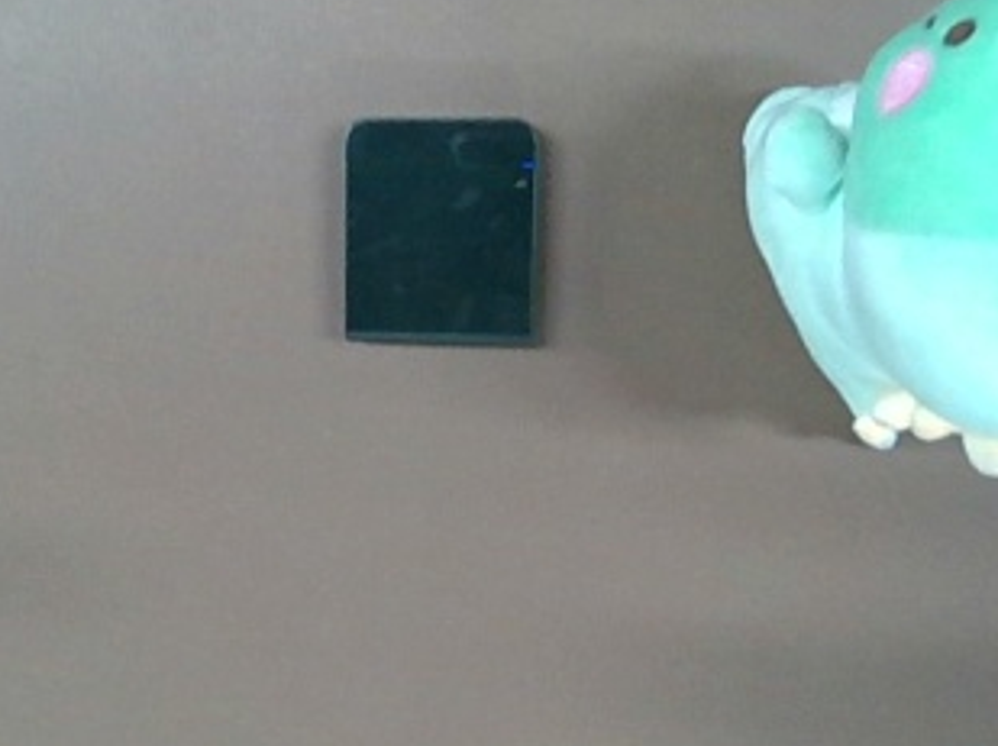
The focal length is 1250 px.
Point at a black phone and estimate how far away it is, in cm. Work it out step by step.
Position in the image: (444, 188)
Endpoints: (445, 121), (445, 343)
Apparent size = 343 - 121 = 222 px
Physical size ≈ 8.4 cm
Depth = focal length · physical size / apparent size = 1250 · 8.4 / 222 = 47.3 cm
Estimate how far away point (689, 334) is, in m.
0.477
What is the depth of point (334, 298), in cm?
49.1
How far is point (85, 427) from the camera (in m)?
0.514
